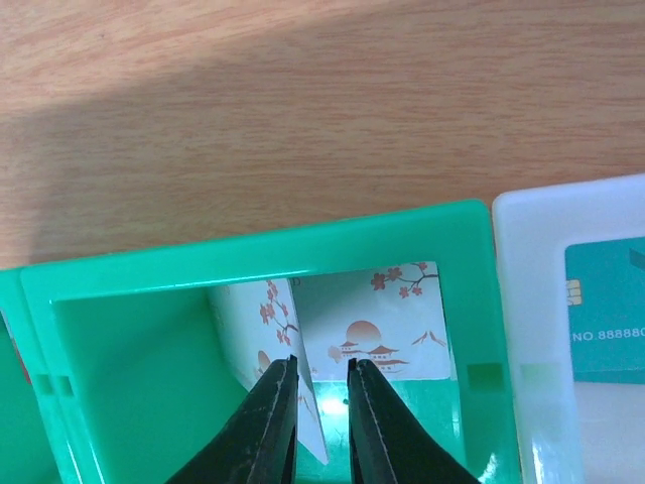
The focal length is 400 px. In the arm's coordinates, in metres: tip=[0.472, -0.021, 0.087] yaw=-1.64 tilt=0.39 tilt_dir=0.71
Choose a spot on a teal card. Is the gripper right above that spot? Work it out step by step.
Teal card: pixel (609, 307)
Where the gripper would land: (360, 312)
Gap right in the image ~ 0.078 m
Gap up in the image ~ 0.008 m
Image right, in the arm's axes = (cos(yaw), sin(yaw)) = (cos(-1.64), sin(-1.64)) = (-0.069, -0.998)
Image up, in the arm's axes = (-sin(yaw), cos(yaw)) = (0.998, -0.069)
Move = gap right * image right + gap up * image up = 0.078 * (-0.069, -0.998) + 0.008 * (0.998, -0.069) = (0.003, -0.078) m
Goal = tip + move = (0.472, -0.021) + (0.003, -0.078) = (0.475, -0.099) m
Distance to move = sqrt(0.003**2 + (-0.078)**2) = 0.078 m
Lined up (within 0.02 m)? 0.078 >= 0.02, so no
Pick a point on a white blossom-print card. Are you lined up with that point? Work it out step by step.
White blossom-print card: pixel (263, 324)
Where the gripper would land: (360, 312)
Gap right in the image ~ -0.033 m
Gap up in the image ~ -0.004 m
Image right, in the arm's axes = (cos(yaw), sin(yaw)) = (cos(-1.64), sin(-1.64)) = (-0.069, -0.998)
Image up, in the arm's axes = (-sin(yaw), cos(yaw)) = (0.998, -0.069)
Move = gap right * image right + gap up * image up = -0.033 * (-0.069, -0.998) + (-0.004) * (0.998, -0.069) = (-0.002, 0.033) m
Goal = tip + move = (0.472, -0.021) + (-0.002, 0.033) = (0.470, 0.012) m
Distance to move = sqrt((-0.002)**2 + 0.033**2) = 0.033 m
Lined up (within 0.02 m)? 0.033 >= 0.02, so no
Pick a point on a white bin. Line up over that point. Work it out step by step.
White bin: pixel (524, 334)
Where the gripper would land: (360, 312)
Gap right in the image ~ 0.042 m
Gap up in the image ~ 0.020 m, after correcting for the viewing angle (in raw pixels, the point is below the landing spot)
Image right, in the arm's axes = (cos(yaw), sin(yaw)) = (cos(-1.64), sin(-1.64)) = (-0.069, -0.998)
Image up, in the arm's axes = (-sin(yaw), cos(yaw)) = (0.998, -0.069)
Move = gap right * image right + gap up * image up = 0.042 * (-0.069, -0.998) + 0.020 * (0.998, -0.069) = (0.017, -0.043) m
Goal = tip + move = (0.472, -0.021) + (0.017, -0.043) = (0.489, -0.064) m
Distance to move = sqrt(0.017**2 + (-0.043)**2) = 0.046 m
Lined up already (within 0.02 m)? 0.046 >= 0.02, so no
